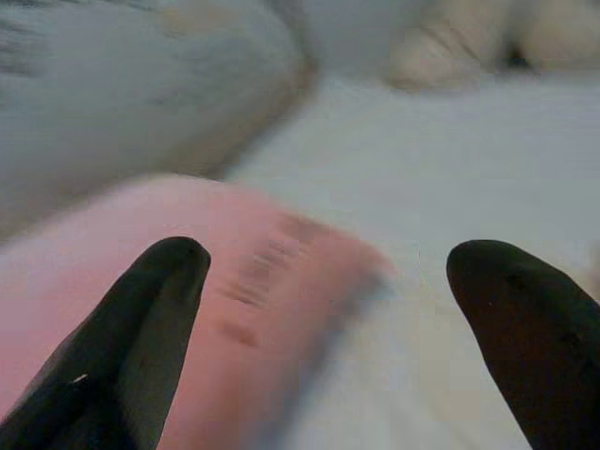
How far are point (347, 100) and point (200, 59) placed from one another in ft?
1.283

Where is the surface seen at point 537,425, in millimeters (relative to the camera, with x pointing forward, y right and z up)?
(73, 45, -38)

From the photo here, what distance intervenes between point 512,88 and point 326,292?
81.6 cm

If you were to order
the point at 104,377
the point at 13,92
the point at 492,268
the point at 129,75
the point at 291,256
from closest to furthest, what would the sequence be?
1. the point at 104,377
2. the point at 492,268
3. the point at 291,256
4. the point at 13,92
5. the point at 129,75

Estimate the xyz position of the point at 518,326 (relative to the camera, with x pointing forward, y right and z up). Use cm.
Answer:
(7.7, 4.3, -2.0)

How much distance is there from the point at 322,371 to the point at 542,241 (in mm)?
275

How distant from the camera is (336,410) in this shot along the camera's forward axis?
268 mm

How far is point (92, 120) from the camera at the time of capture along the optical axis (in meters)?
0.398

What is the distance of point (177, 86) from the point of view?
0.521m

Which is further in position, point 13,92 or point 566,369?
point 13,92

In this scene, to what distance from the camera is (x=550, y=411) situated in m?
0.069

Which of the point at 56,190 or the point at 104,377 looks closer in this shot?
the point at 104,377

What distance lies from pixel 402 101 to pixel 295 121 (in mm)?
241

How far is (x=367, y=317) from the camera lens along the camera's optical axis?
0.335 meters

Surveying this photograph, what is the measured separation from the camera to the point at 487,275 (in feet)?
0.285

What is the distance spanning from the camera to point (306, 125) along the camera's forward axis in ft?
2.549

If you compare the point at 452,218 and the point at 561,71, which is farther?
the point at 561,71

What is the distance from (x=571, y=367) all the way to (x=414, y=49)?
91.9 centimetres

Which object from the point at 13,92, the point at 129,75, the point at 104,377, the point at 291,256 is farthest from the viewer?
the point at 129,75

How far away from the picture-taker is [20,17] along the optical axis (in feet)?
1.169

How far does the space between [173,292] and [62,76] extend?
0.399 m

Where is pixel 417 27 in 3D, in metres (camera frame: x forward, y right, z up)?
(0.956, 0.294, 0.494)

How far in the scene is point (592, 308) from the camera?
68 mm
